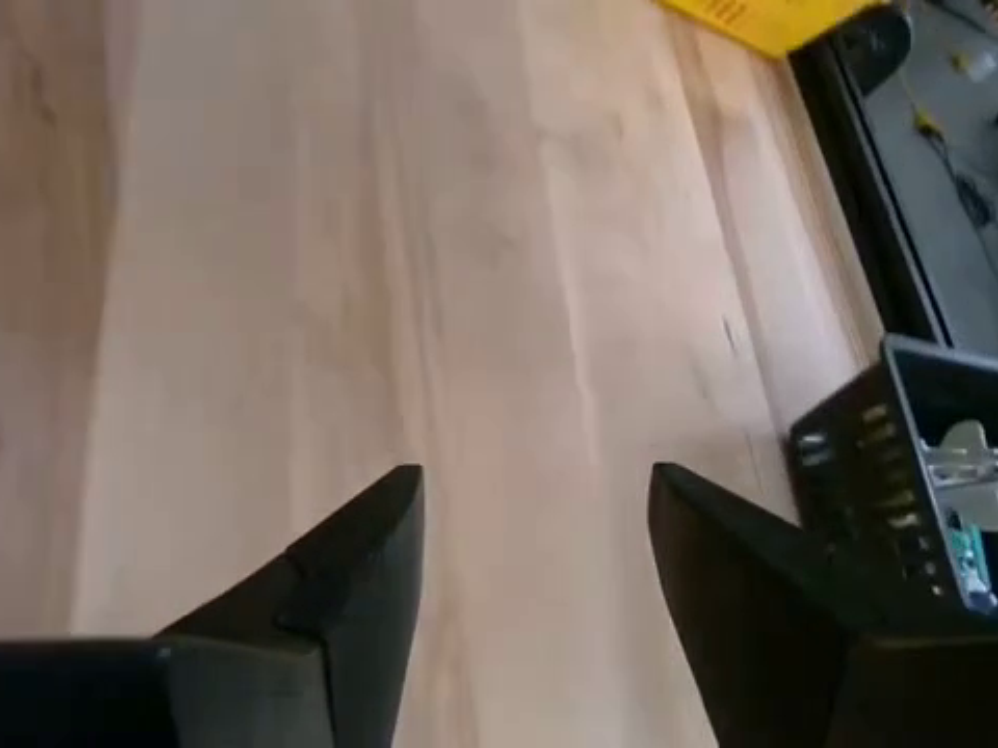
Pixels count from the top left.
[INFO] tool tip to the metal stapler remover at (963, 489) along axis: 0.10 m
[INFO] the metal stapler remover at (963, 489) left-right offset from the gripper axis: right by 0.15 m
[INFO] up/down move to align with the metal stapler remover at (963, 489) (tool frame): down by 0.06 m
